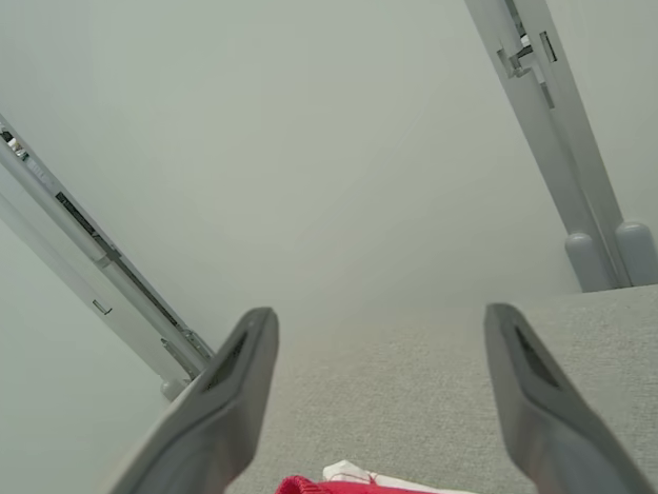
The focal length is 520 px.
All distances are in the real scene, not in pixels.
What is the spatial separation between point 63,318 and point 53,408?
0.162 metres

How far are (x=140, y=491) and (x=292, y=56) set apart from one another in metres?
0.747

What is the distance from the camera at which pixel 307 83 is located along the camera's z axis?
764mm

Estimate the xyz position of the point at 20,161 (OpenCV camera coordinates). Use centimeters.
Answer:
(-67.6, -18.6, 118.3)

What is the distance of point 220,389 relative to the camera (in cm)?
8.5

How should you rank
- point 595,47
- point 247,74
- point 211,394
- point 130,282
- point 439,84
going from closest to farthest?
1. point 211,394
2. point 595,47
3. point 439,84
4. point 247,74
5. point 130,282

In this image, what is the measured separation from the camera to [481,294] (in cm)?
82.6

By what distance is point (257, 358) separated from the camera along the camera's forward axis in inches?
3.68

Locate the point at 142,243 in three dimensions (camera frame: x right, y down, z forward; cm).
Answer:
(-42.9, -0.6, 123.0)

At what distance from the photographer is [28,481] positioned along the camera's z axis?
84.4cm

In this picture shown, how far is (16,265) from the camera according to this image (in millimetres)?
937

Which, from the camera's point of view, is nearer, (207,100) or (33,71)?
(207,100)

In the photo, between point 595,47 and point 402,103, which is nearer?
point 595,47

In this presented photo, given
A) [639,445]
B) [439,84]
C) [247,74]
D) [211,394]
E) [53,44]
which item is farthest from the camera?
[53,44]

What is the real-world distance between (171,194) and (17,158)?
0.393 m

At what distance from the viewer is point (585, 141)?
61.5cm

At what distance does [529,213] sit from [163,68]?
2.050 ft

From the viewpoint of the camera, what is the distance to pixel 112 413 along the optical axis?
97.6cm

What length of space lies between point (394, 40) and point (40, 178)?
925 mm

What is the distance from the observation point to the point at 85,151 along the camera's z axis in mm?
1121

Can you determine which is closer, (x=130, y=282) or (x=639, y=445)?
(x=639, y=445)

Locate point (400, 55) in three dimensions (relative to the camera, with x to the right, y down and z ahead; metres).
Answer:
(0.092, -0.244, 0.671)

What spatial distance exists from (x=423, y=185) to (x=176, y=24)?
1.468 ft
